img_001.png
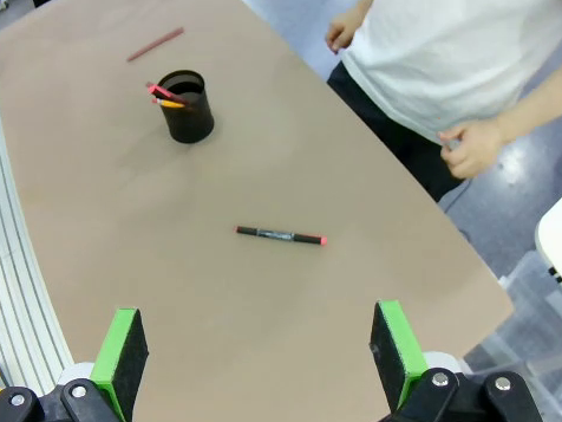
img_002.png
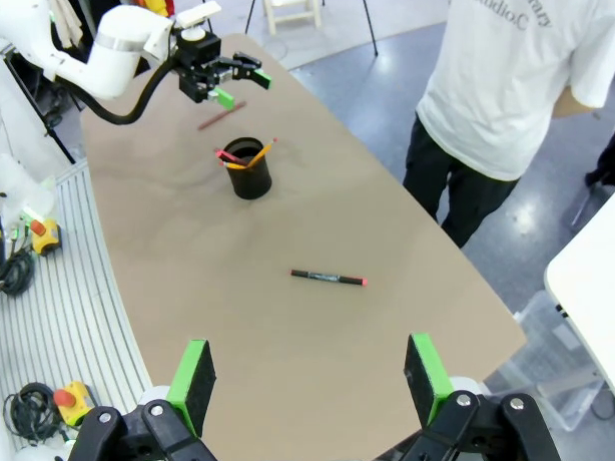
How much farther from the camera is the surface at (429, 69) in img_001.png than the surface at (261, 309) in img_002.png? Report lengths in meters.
0.096
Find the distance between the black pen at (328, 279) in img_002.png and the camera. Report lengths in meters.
0.626
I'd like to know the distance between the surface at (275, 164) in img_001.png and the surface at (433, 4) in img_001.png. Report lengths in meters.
0.378
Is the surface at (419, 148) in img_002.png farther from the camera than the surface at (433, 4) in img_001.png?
yes
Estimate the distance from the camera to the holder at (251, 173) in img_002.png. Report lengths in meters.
0.672
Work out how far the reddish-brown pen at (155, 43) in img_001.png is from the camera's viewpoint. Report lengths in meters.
0.839
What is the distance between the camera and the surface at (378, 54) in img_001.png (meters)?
0.785
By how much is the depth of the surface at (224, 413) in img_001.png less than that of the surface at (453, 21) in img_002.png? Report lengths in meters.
0.142
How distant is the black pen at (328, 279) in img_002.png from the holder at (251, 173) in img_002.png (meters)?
0.243
